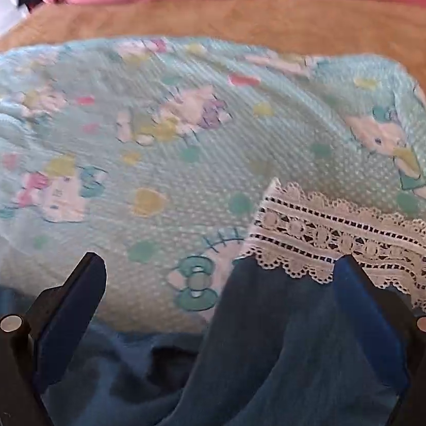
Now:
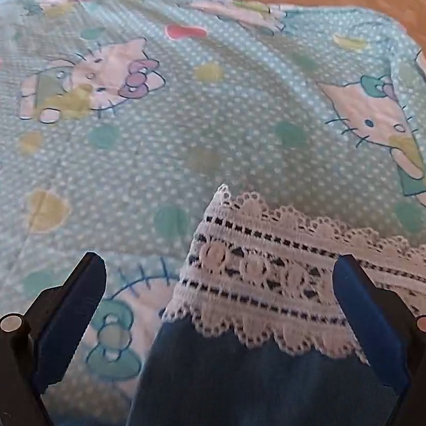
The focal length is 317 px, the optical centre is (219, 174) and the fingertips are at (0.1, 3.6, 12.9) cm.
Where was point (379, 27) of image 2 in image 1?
[386, 69]
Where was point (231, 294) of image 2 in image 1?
[281, 243]
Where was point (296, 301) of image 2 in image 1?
[323, 250]
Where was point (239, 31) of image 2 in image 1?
[283, 79]
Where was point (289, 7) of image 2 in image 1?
[320, 59]
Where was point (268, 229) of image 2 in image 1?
[304, 205]
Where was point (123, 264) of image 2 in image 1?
[207, 233]
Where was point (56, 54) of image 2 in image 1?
[142, 94]
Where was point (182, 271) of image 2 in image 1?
[249, 232]
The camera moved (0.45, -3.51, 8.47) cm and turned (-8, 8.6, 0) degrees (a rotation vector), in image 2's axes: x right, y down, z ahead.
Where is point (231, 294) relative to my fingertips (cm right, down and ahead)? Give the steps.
In image 1: (281, 243)
Lens distortion: small
Corrected for the turn = (281, 243) rotated by (8, -8.6, 0) degrees = (232, 197)
Disparity in y = 197 - 294 = -97 px
Pixels from centre = 197 - 174 = 23 px
Depth = (focal length · move down - pixels from centre · move ahead) / disparity = (317 · (-3.51) - 23 · 8.47) / (-97) = (-1112.67 - 194.81) / (-97) = -1307.48 / (-97) = 13.5 cm
Right of the camera ≈ 0.5 cm
Down from the camera ≈ 5.4 cm
Offset = (right, down, depth) - fingertips = (0.5, 5.4, 13.5) - (0.1, 3.6, 12.9) = (0.4, 1.8, 0.6) cm
If I closed now, would that point be between the fingertips? maybe
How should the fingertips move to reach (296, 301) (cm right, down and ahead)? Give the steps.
In image 1: (323, 250)
Lens distortion: large, but it has little effect on this depth
Corrected for the turn = (323, 250) rotated by (8, -8.6, 0) degrees = (271, 202)
Disparity in y = 202 - 301 = -99 px
Pixels from centre = 202 - 174 = 28 px
Depth = (focal length · move down - pixels from centre · move ahead) / disparity = (317 · (-3.51) - 28 · 8.47) / (-99) = (-1112.67 - 237.16) / (-99) = -1349.83 / (-99) = 13.6 cm
Right of the camera ≈ 3.6 cm
Down from the camera ≈ 5.9 cm
Offset = (right, down, depth) - fingertips = (3.6, 5.9, 13.6) - (0.1, 3.6, 12.9) = (3.5, 2.3, 0.7) cm
If I closed now, would that point be between the fingertips? no
